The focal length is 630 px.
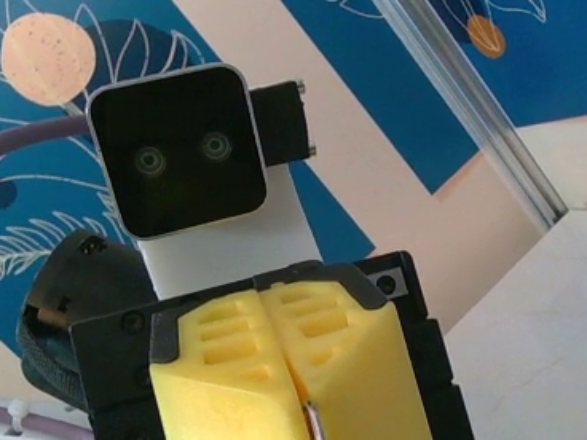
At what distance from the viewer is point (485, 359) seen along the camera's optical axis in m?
0.692

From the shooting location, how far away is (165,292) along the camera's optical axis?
7.18 inches

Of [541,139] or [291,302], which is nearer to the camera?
[291,302]

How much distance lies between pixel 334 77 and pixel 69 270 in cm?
62.8

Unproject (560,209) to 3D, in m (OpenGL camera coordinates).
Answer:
(0.383, 0.015, -0.878)

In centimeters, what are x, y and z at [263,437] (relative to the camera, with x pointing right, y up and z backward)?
(-0.5, -3.5, -9.9)

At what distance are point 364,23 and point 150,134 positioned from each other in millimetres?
715

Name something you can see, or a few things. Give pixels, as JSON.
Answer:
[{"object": "keyring", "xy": [318, 426]}]

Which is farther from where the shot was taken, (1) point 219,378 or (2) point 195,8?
(2) point 195,8

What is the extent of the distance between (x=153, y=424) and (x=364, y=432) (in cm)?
8.5

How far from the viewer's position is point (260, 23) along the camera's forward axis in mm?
800

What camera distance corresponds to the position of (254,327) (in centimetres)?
13.2

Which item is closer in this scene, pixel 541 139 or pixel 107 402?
pixel 107 402

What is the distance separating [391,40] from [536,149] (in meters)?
0.245

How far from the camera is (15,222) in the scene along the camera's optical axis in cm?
73.6

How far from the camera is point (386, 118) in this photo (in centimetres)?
84.2

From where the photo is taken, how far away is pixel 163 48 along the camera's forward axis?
0.773 metres

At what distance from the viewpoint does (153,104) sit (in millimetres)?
168
